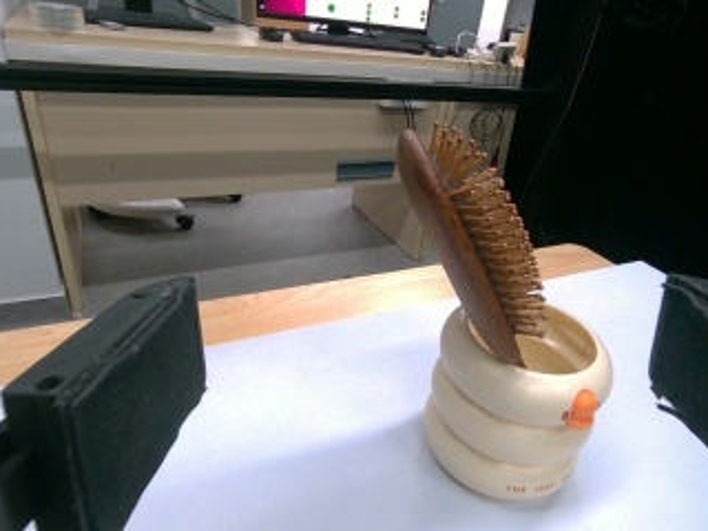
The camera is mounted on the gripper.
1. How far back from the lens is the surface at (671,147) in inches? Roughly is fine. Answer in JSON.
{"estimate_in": 51}
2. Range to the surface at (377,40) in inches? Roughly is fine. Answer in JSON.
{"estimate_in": 63}
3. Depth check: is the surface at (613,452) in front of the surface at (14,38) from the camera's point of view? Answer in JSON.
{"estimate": true}
